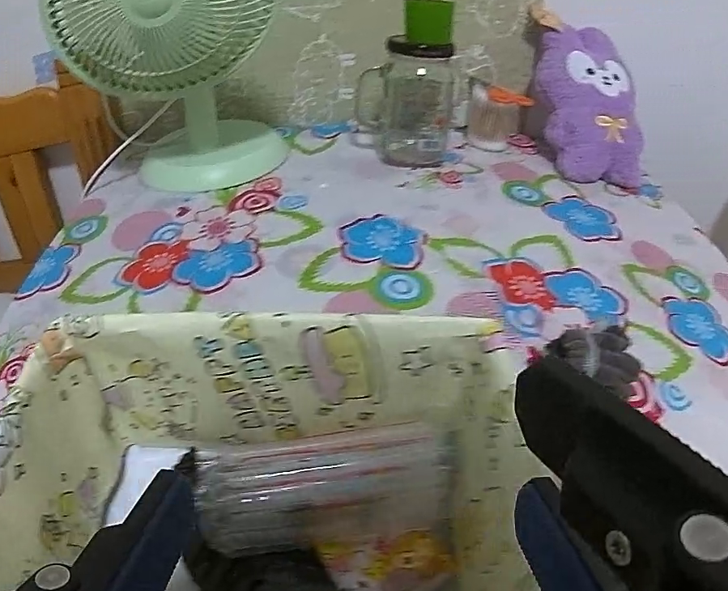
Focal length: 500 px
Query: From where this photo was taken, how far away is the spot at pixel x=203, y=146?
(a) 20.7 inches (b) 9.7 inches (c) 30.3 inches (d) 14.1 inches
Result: a
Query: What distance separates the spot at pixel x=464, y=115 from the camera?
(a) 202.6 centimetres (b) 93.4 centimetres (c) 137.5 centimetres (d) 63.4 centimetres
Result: d
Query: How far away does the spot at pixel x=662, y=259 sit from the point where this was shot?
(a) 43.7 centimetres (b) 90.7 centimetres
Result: a
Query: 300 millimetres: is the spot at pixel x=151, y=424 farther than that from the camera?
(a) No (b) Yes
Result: a
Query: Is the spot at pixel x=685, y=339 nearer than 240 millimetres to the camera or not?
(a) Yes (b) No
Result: b
